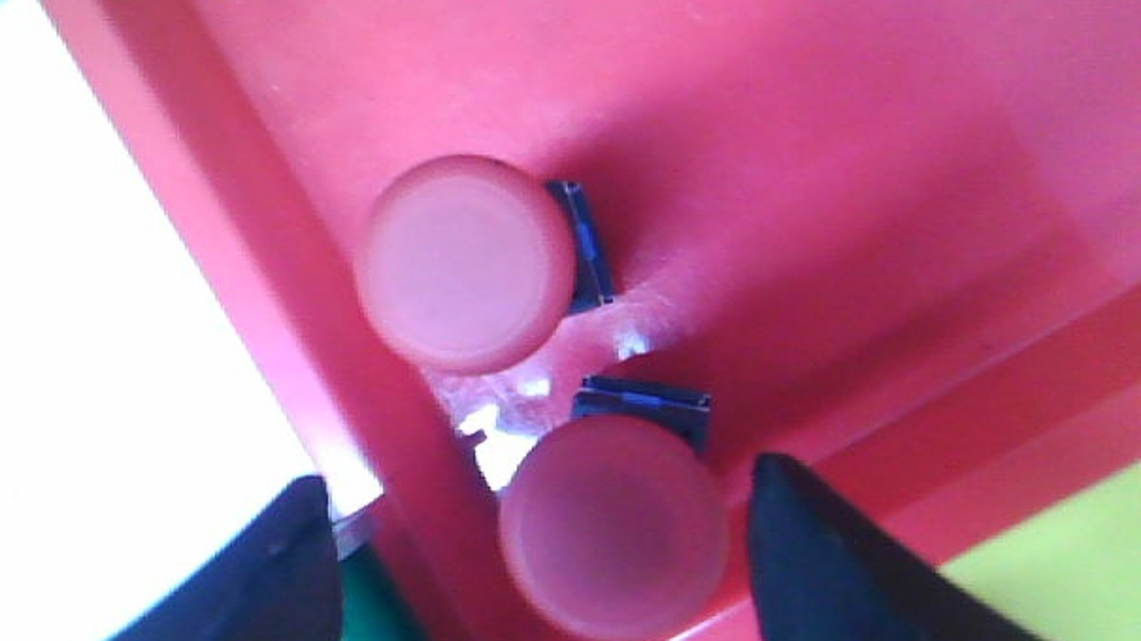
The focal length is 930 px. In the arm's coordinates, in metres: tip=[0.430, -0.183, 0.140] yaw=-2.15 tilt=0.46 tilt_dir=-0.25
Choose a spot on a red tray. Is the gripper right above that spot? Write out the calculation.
Red tray: pixel (836, 87)
Going straight down, the gripper lands at: (590, 493)
Gap right in the picture ≈ 0.051 m
Gap up in the picture ≈ 0.084 m
Picture right, in the arm's axes = (cos(yaw), sin(yaw)) = (cos(-2.15), sin(-2.15)) = (-0.547, -0.837)
Picture up, in the arm's axes = (-sin(yaw), cos(yaw)) = (0.837, -0.547)
Move = gap right * picture right + gap up * picture up = 0.051 * (-0.547, -0.837) + 0.084 * (0.837, -0.547) = (0.042, -0.089) m
Target = tip + move = (0.430, -0.183) + (0.042, -0.089) = (0.472, -0.272) m
Distance to move = sqrt(0.042^2 + (-0.089)^2) = 0.098 m
Lined up (within 0.02 m)? 0.098 >= 0.02, so no
